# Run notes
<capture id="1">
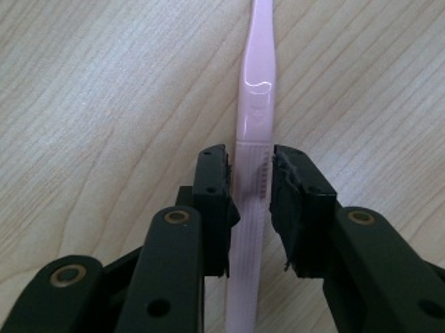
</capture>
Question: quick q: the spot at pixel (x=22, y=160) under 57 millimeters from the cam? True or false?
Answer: False.

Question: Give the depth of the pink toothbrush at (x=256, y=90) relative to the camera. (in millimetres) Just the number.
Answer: 104

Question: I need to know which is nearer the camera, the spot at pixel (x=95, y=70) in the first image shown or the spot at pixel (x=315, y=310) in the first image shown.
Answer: spot at pixel (x=95, y=70) in the first image shown

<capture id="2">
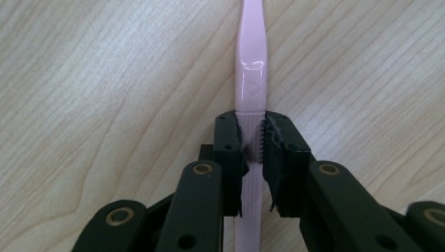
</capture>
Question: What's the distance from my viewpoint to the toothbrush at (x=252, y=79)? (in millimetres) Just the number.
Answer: 90

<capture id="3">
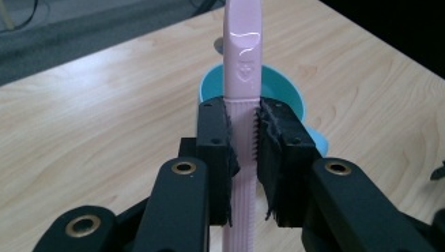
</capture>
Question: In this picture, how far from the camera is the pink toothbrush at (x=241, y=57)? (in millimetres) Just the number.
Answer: 91

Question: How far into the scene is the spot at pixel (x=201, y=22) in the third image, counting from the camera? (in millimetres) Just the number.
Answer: 463

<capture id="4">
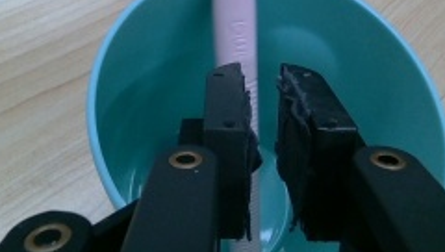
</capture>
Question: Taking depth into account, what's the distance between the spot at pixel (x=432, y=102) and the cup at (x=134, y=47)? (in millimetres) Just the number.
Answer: 80

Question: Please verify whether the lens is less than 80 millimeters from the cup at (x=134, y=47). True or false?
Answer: False.

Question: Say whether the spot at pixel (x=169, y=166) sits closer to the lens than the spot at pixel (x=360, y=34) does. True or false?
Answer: True.

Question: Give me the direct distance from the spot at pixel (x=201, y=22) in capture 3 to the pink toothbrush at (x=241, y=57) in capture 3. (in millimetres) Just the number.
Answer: 400

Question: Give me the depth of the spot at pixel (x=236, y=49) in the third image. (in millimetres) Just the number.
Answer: 90

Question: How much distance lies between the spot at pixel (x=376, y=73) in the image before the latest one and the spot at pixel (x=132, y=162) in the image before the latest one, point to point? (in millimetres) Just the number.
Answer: 388

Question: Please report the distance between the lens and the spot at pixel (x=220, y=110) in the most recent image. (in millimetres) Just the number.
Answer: 82

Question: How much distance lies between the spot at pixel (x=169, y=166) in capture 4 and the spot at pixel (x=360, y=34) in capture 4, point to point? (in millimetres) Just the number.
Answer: 75

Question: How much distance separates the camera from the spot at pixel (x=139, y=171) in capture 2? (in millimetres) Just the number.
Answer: 108

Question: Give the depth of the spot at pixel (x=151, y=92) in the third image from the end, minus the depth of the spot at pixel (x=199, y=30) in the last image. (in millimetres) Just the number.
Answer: -32

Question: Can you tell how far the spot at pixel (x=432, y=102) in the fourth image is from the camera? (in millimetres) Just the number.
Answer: 101

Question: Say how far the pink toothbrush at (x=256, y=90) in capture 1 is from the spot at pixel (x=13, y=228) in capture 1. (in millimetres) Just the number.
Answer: 104

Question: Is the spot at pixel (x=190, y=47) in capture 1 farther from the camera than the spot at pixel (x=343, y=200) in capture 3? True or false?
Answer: True.

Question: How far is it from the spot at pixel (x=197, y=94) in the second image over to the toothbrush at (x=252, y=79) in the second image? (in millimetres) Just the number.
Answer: 25

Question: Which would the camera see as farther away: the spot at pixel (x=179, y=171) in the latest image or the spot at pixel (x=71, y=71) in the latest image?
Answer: spot at pixel (x=71, y=71) in the latest image

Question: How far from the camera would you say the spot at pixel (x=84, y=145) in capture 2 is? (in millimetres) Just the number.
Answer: 103

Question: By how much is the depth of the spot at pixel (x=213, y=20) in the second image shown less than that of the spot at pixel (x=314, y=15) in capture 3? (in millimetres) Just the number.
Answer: 445

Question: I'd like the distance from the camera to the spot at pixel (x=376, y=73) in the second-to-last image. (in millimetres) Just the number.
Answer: 464

